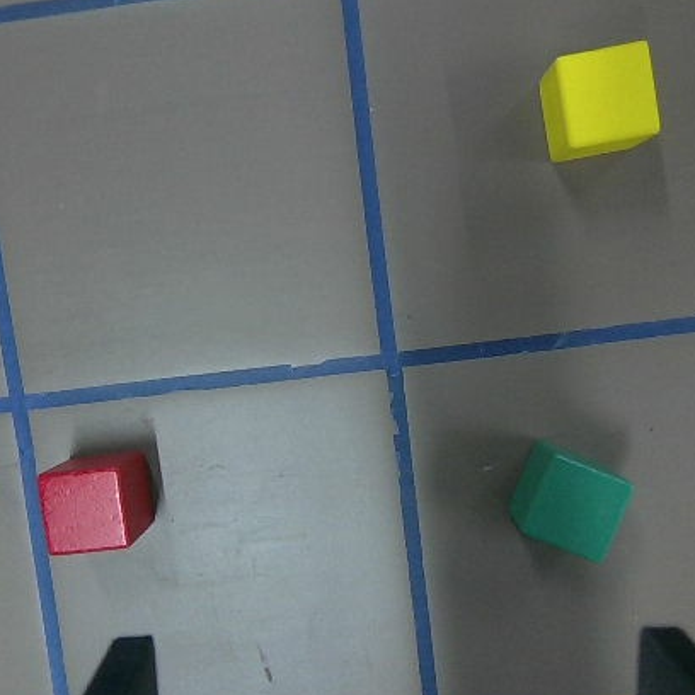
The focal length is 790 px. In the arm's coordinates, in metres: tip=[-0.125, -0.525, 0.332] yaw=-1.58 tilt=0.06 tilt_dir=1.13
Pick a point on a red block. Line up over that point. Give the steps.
Red block: pixel (96, 498)
Spot straight below the gripper: (379, 414)
Gap right in the image ≈ -0.165 m
Gap up in the image ≈ -0.042 m
Image right, in the arm's axes = (cos(yaw), sin(yaw)) = (cos(-1.58), sin(-1.58)) = (-0.009, -1.000)
Image up, in the arm's axes = (-sin(yaw), cos(yaw)) = (1.000, -0.009)
Move = gap right × image right + gap up × image up = -0.165 × (-0.009, -1.000) + (-0.042) × (1.000, -0.009) = (-0.041, 0.165) m
Target = tip + move = (-0.125, -0.525) + (-0.041, 0.165) = (-0.166, -0.360) m
Length of the move = √((-0.041)² + 0.165²) = 0.170 m
Lined up before moving (within 0.02 m)? 0.170 ≥ 0.02, so no
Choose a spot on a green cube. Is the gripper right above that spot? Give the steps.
Green cube: pixel (569, 503)
Spot straight below the gripper: (379, 414)
Gap right in the image ≈ 0.107 m
Gap up in the image ≈ -0.046 m
Image right, in the arm's axes = (cos(yaw), sin(yaw)) = (cos(-1.58), sin(-1.58)) = (-0.009, -1.000)
Image up, in the arm's axes = (-sin(yaw), cos(yaw)) = (1.000, -0.009)
Move = gap right × image right + gap up × image up = 0.107 × (-0.009, -1.000) + (-0.046) × (1.000, -0.009) = (-0.047, -0.107) m
Target = tip + move = (-0.125, -0.525) + (-0.047, -0.107) = (-0.172, -0.632) m
Length of the move = √((-0.047)² + (-0.107)²) = 0.117 m
Lined up (within 0.02 m)? 0.117 ≥ 0.02, so no
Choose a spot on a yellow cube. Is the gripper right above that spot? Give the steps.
Yellow cube: pixel (600, 103)
Spot straight below the gripper: (379, 414)
Gap right in the image ≈ 0.118 m
Gap up in the image ≈ 0.175 m
Image right, in the arm's axes = (cos(yaw), sin(yaw)) = (cos(-1.58), sin(-1.58)) = (-0.009, -1.000)
Image up, in the arm's axes = (-sin(yaw), cos(yaw)) = (1.000, -0.009)
Move = gap right × image right + gap up × image up = 0.118 × (-0.009, -1.000) + 0.175 × (1.000, -0.009) = (0.174, -0.120) m
Target = tip + move = (-0.125, -0.525) + (0.174, -0.120) = (0.049, -0.645) m
Length of the move = √(0.174² + (-0.120)²) = 0.211 m
Lined up (within 0.02 m)? 0.211 ≥ 0.02, so no
